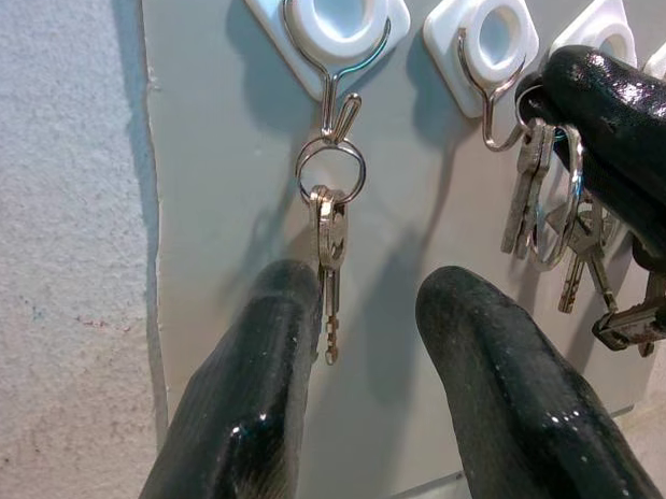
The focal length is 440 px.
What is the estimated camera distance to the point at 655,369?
27.0 centimetres

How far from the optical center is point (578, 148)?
0.368ft

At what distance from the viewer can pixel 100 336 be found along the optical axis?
13.4cm

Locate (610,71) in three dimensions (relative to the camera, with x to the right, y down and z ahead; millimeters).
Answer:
(71, -45, 109)

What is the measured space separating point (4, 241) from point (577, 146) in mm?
154

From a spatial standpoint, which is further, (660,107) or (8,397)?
(8,397)

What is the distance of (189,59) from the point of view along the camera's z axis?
11.9cm

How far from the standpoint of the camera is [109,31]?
11.4cm

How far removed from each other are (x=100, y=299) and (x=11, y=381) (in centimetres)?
3.3

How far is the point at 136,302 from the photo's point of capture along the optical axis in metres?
0.135

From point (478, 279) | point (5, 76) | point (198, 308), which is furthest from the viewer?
point (198, 308)

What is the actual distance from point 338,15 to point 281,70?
0.023 metres

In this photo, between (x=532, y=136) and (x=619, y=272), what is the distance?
144mm

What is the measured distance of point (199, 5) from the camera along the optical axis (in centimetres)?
11.6

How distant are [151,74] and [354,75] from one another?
5.9cm

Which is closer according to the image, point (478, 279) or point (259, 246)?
point (478, 279)

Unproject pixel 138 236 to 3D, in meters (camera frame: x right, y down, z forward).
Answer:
(-0.057, -0.004, 0.128)

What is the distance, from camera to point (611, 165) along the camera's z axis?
11.1cm

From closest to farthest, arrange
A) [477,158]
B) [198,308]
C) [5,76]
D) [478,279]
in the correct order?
[478,279] < [5,76] < [198,308] < [477,158]

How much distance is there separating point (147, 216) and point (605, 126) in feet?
0.411

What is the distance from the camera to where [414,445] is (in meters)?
0.196

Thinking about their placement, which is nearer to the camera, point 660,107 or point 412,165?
point 660,107

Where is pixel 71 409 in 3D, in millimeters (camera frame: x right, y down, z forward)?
(-81, 49, 136)
